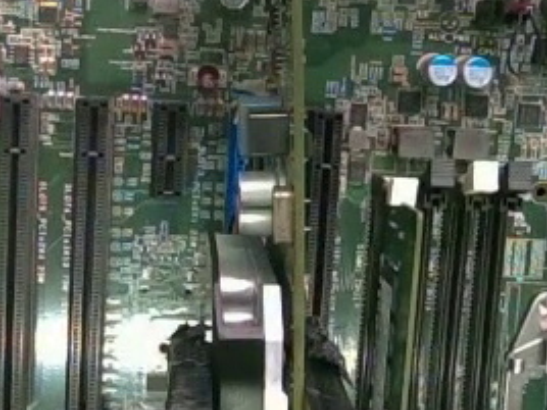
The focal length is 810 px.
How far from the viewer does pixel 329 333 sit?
0.231 meters

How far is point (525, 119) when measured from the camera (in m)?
0.226

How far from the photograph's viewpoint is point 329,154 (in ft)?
0.721

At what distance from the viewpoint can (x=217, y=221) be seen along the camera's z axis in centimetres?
22.3

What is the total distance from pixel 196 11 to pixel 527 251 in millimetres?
114

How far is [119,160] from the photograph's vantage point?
0.217 m

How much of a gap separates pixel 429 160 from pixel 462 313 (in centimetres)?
4.4

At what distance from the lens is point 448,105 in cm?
22.3

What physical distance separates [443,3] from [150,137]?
0.288 feet

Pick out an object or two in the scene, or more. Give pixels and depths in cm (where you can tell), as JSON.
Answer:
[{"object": "green motherboard", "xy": [113, 23], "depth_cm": 21.0}, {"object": "gpu", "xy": [252, 311]}]

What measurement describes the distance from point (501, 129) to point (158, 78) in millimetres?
95

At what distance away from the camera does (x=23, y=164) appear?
0.701ft

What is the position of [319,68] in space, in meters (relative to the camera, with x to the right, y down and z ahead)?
(0.012, -0.037, 0.218)

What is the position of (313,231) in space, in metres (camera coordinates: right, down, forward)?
(0.011, 0.007, 0.224)

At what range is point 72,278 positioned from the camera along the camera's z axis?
0.222 meters
